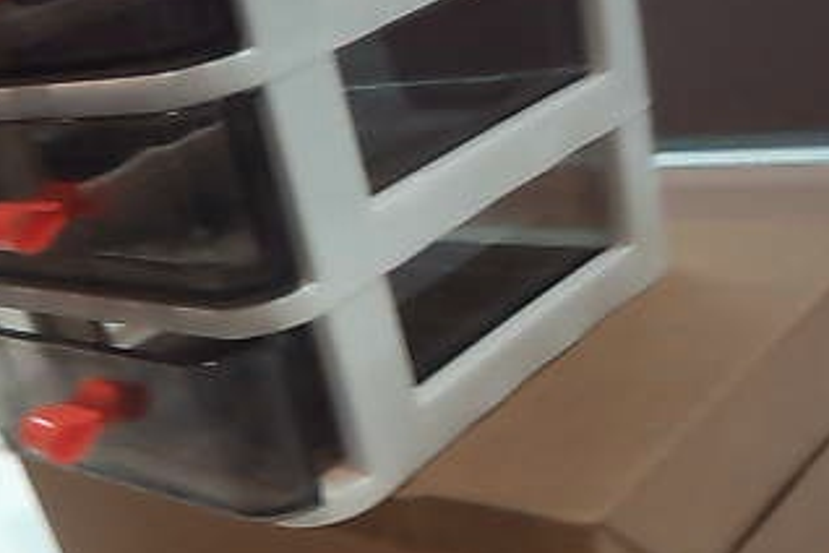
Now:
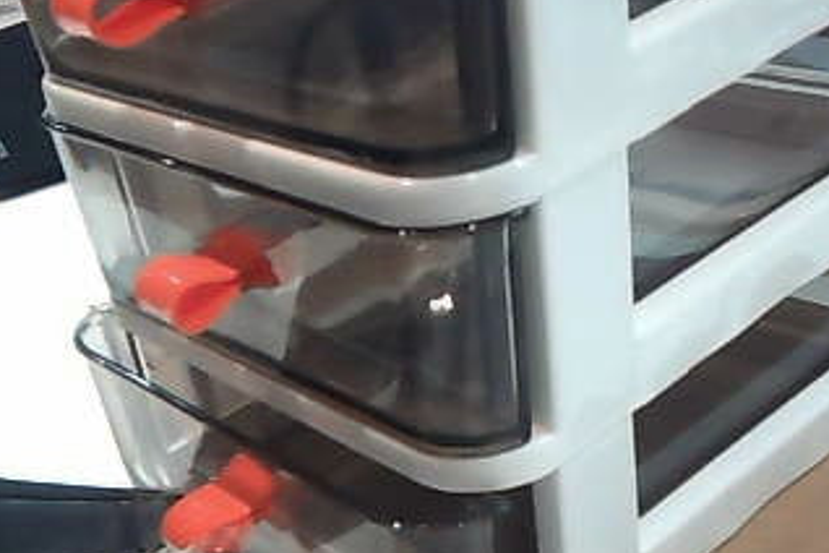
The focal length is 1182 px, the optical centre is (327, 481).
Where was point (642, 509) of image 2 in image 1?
[420, 374]
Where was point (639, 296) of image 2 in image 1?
[377, 184]
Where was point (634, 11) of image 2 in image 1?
out of view
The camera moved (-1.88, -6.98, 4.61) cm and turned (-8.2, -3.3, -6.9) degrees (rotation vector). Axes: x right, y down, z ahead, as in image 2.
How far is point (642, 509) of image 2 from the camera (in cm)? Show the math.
In image 1: (420, 374)
Lens distortion: small
Corrected for the turn = (420, 374) rotated by (8.2, 3.3, 6.9) degrees = (515, 216)
Shift in y = 216 − 509 = -293 px
Pixels from centre = 216 − 481 = -265 px
Depth = (focal length × move down − pixels from centre × move ahead) ÷ shift = (1182 × (-6.98) − (-265) × 4.61) ÷ (-293) = (-8250.36 − (-1221.65)) ÷ (-293) = -7028.71 ÷ (-293) = 24.0 cm
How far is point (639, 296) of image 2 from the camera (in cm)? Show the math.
In image 1: (377, 184)
Lens distortion: small
Corrected for the turn = (377, 184) rotated by (8.2, 3.3, 6.9) degrees = (497, 7)
Shift in y = 7 − 296 = -289 px
Pixels from centre = 7 − 481 = -474 px
Depth = (focal length × move down − pixels from centre × move ahead) ÷ shift = (1182 × (-6.98) − (-474) × 4.61) ÷ (-289) = (-8250.36 − (-2185.14)) ÷ (-289) = -6065.22 ÷ (-289) = 21.0 cm
